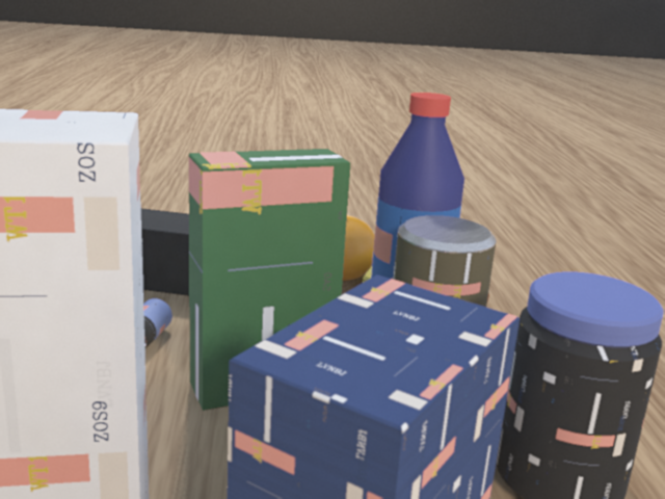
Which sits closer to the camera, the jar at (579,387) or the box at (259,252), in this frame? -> jar
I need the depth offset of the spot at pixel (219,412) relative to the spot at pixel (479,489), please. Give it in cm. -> 20.4
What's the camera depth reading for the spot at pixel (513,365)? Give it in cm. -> 43.0
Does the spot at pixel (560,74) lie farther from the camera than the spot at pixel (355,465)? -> Yes.
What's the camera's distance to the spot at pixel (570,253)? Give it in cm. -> 84.3
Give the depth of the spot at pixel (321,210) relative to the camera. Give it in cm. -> 48.4
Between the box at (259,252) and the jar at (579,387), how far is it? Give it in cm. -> 20.7
